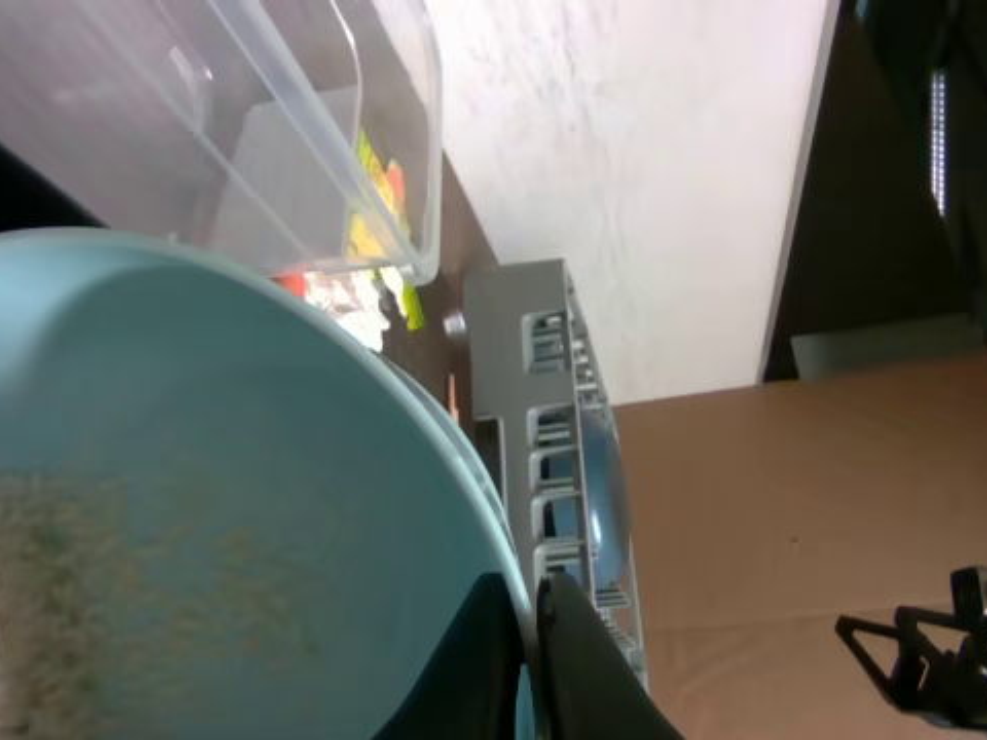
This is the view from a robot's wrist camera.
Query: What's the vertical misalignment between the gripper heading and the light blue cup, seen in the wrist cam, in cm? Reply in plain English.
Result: 2.2 cm up relative to the gripper axis.
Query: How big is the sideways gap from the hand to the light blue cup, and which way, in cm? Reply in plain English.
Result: For the light blue cup: 7.8 cm left.
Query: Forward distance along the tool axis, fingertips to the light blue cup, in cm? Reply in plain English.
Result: Close to 3.7 cm.
